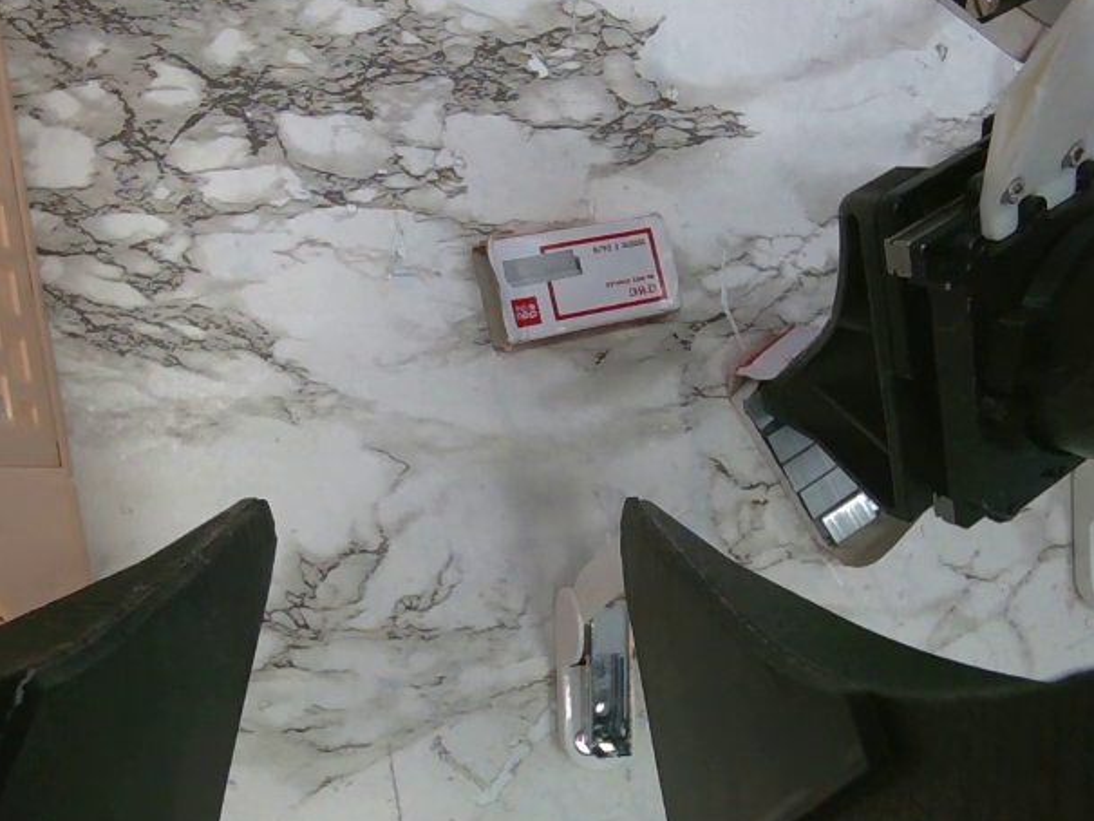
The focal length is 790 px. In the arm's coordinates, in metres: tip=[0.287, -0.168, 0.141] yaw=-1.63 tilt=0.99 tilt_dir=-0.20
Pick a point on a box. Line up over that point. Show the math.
Box: at (584, 277)
Where the gripper would land: (377, 510)
Error right in the picture ≈ 0.070 m
Error up in the picture ≈ 0.082 m
Picture right, in the arm's axes = (cos(yaw), sin(yaw)) = (cos(-1.63), sin(-1.63)) = (-0.059, -0.998)
Picture up, in the arm's axes = (-sin(yaw), cos(yaw)) = (0.998, -0.059)
Move = error right × picture right + error up × picture up = 0.070 × (-0.059, -0.998) + 0.082 × (0.998, -0.059) = (0.078, -0.075) m
New position = tip + move = (0.287, -0.168) + (0.078, -0.075) = (0.365, -0.243) m
Length of the move = √(0.078² + (-0.075)²) = 0.108 m
Lined up already (within 0.02 m)? 0.108 ≥ 0.02, so no
